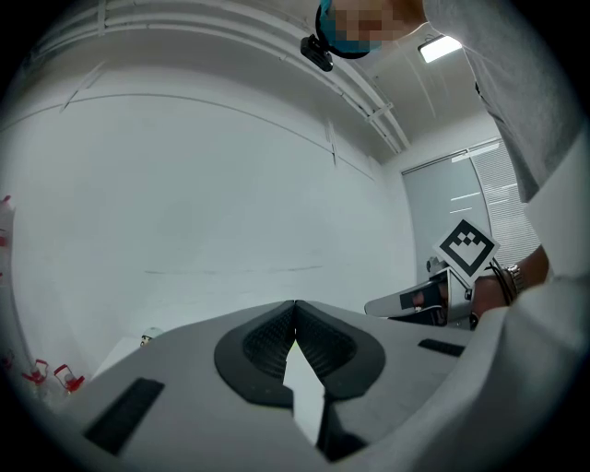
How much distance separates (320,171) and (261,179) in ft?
1.71

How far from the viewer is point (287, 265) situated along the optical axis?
31.66 inches

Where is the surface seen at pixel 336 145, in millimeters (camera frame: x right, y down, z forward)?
(404, -900, 1226)

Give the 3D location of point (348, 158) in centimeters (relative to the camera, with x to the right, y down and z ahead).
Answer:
(54.8, -80.6, 130.1)

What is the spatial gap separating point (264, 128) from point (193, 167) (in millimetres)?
553

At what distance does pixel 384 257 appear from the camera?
58.27 inches

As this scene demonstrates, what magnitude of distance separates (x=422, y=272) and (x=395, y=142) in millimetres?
1778

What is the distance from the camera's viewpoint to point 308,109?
110.7 cm

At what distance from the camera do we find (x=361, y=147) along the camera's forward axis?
61.21 inches

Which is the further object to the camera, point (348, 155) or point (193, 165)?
point (348, 155)

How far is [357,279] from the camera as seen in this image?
1.15 meters

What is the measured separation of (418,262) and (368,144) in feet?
5.91

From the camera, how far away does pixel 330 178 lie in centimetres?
110.4

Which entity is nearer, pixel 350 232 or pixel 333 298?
pixel 333 298

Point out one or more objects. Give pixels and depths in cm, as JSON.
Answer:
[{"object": "white wall", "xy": [204, 204], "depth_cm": 59.9}]

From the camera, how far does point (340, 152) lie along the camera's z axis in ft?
4.09

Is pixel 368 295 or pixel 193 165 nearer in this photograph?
pixel 193 165

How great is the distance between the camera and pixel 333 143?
1.20 m
